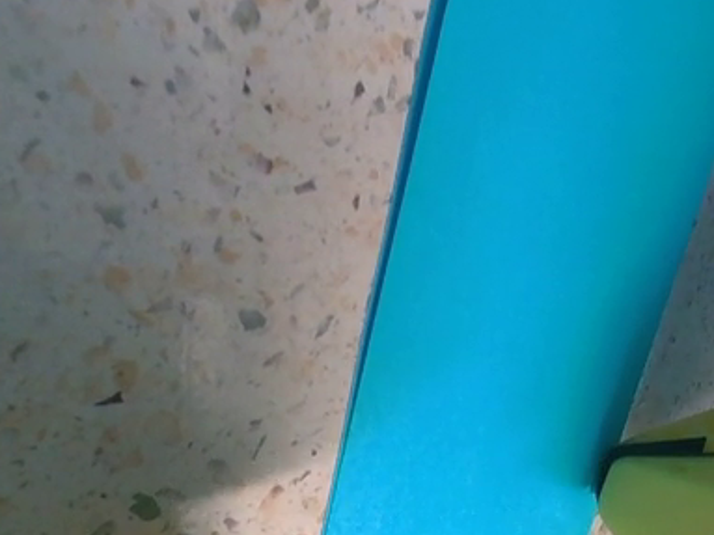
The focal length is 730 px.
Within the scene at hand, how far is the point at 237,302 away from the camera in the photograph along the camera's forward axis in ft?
0.290

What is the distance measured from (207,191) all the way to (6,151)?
2.2 cm

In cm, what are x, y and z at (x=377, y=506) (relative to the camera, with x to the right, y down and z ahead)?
(0.3, 4.0, 12.0)

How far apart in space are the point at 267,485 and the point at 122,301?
3.8 centimetres

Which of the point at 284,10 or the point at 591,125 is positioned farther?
the point at 591,125

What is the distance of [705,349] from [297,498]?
0.154 m

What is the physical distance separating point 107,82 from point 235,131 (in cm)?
1.6

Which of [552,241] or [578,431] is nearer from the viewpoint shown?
[552,241]

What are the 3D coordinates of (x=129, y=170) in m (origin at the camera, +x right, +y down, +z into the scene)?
(-0.023, -0.010, 0.074)

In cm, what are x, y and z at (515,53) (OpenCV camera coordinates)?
(2.4, -3.2, 11.4)

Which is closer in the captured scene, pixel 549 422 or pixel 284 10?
pixel 284 10

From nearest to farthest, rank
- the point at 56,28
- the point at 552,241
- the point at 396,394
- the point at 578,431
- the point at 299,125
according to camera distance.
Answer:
the point at 56,28 → the point at 299,125 → the point at 396,394 → the point at 552,241 → the point at 578,431

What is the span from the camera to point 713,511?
0.452ft

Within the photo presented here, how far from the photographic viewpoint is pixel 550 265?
0.451ft

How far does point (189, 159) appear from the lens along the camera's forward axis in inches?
3.11

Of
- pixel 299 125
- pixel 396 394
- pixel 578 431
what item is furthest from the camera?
pixel 578 431

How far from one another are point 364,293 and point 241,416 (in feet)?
0.082

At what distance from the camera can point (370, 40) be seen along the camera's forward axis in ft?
0.305

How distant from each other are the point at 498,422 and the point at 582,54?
0.221 ft

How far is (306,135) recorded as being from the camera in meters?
0.090

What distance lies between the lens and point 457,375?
0.413ft

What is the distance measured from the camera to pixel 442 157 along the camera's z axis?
0.356ft

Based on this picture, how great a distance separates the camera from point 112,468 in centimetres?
8.1
